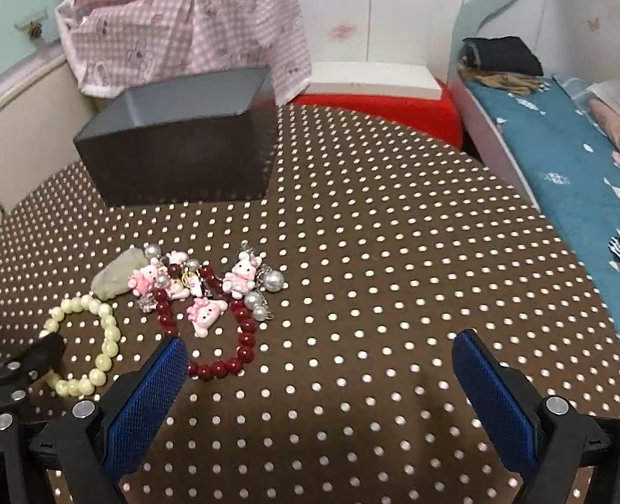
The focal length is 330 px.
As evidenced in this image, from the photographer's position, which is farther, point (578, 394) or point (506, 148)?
point (506, 148)

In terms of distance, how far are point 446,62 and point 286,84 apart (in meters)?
0.780

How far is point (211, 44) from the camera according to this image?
64.7cm

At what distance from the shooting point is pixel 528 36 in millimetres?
1036

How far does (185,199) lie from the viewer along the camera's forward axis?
23.4 cm

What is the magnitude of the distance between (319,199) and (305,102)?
3.543ft

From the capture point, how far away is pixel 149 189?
22.7 cm

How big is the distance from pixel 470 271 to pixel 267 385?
0.433 feet

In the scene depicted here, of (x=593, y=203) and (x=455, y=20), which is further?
(x=455, y=20)

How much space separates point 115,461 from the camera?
56 millimetres

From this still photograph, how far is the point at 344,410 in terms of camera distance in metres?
0.138

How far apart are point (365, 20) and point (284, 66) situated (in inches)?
18.67

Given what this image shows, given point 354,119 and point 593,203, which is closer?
point 354,119

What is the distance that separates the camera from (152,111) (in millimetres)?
271

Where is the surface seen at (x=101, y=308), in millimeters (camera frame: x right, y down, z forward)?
(-123, 34, 167)

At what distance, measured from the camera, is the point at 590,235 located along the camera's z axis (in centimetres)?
55.6

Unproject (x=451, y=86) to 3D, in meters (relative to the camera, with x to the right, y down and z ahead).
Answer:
(0.638, -0.753, 1.279)

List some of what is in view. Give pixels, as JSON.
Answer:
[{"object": "dark red bead bracelet", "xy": [215, 336]}]
